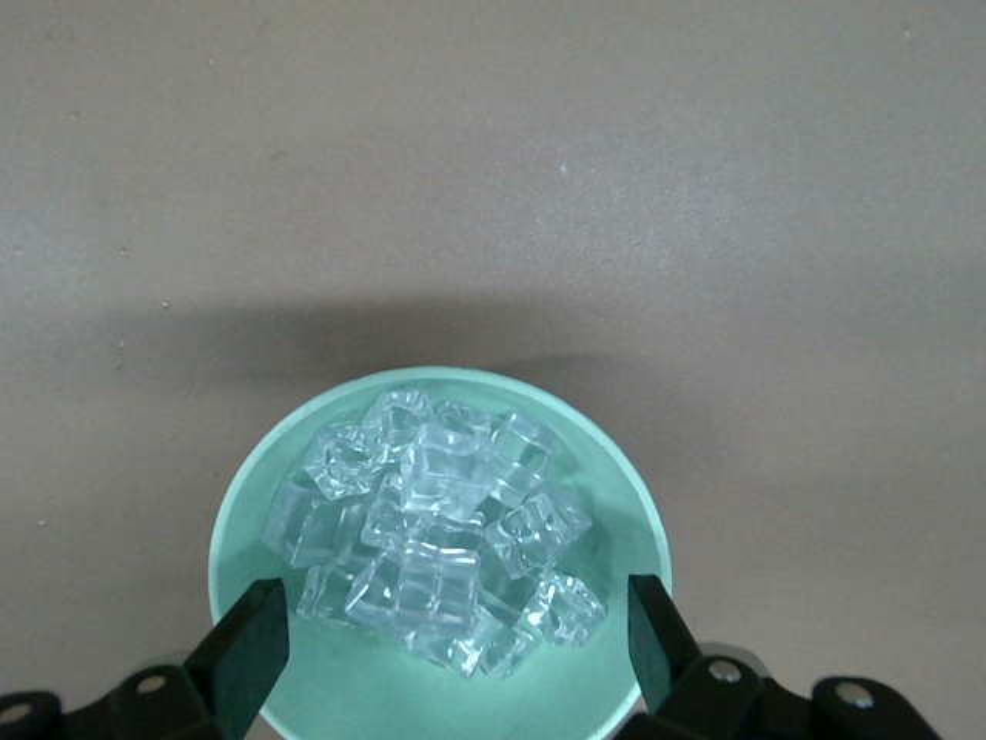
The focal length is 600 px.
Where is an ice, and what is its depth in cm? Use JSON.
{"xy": [563, 609], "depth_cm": 20.4}
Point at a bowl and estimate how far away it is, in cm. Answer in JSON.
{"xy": [350, 685], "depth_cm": 20.2}
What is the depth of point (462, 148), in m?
0.204
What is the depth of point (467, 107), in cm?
20.1
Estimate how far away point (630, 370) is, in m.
0.215
